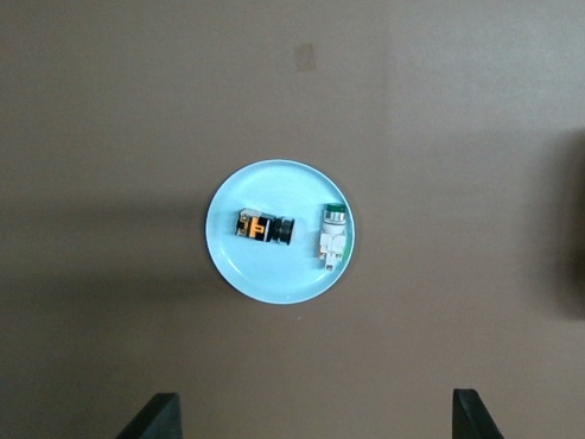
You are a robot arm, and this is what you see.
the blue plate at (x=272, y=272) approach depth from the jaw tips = 433 millimeters.
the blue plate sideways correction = 90 millimeters left.
